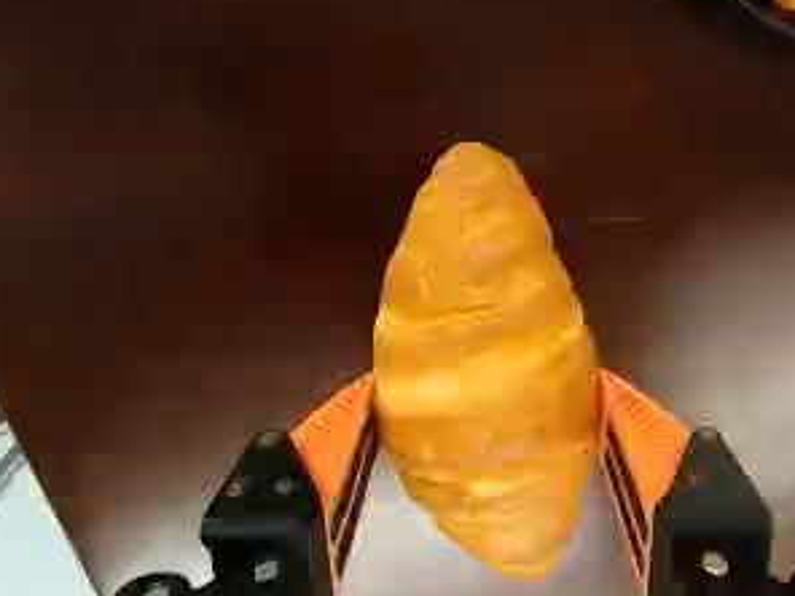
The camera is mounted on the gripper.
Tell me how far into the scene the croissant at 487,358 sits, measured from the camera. The camera is 6.6 in from the croissant at 487,358.
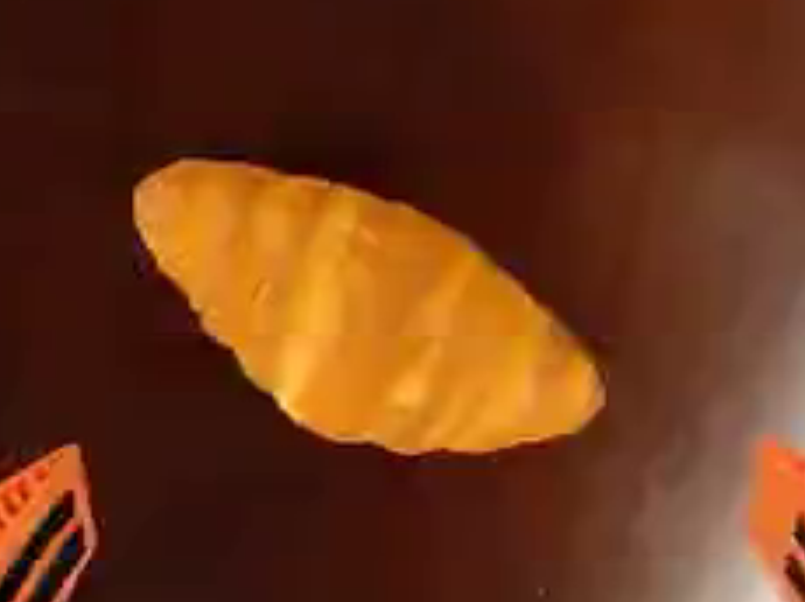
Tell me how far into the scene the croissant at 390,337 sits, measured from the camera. The camera is 8.4 in from the croissant at 390,337.
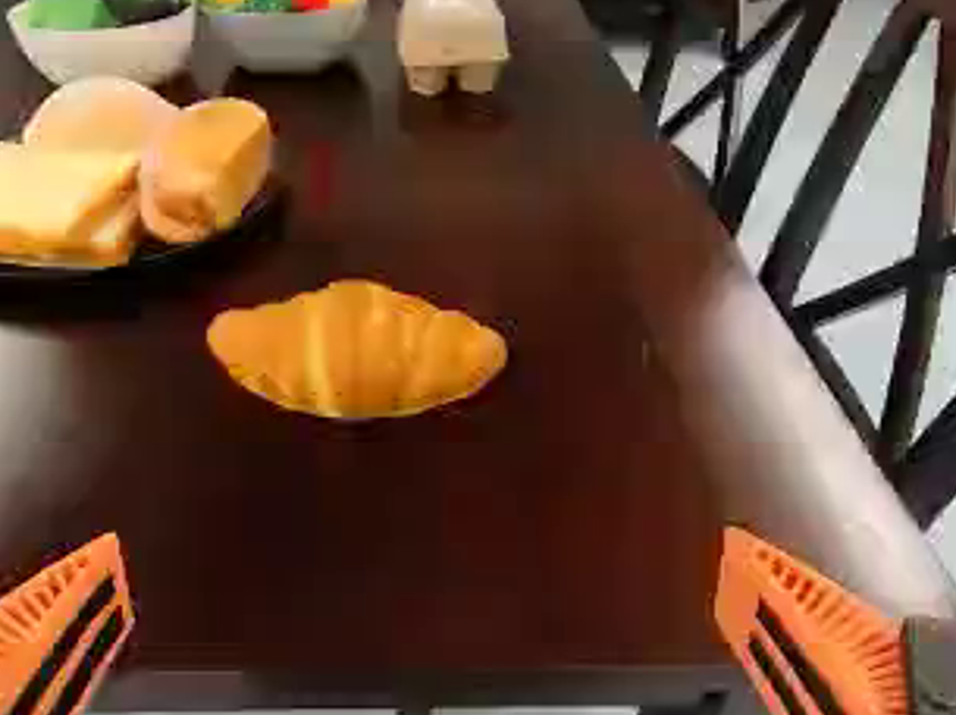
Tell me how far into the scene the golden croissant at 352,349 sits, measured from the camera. The camera is 13.2 in from the golden croissant at 352,349.
